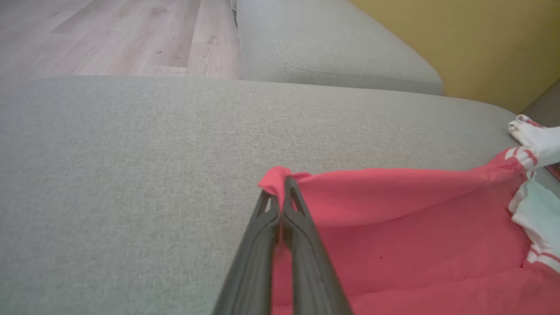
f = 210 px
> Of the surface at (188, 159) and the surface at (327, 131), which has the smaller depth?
The surface at (188, 159)
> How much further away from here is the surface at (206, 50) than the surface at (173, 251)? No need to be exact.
102 centimetres
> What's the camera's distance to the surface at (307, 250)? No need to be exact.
7 centimetres
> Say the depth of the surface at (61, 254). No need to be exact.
14 centimetres
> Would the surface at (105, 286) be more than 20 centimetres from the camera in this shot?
No
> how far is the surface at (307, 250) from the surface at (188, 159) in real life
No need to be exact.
18 centimetres
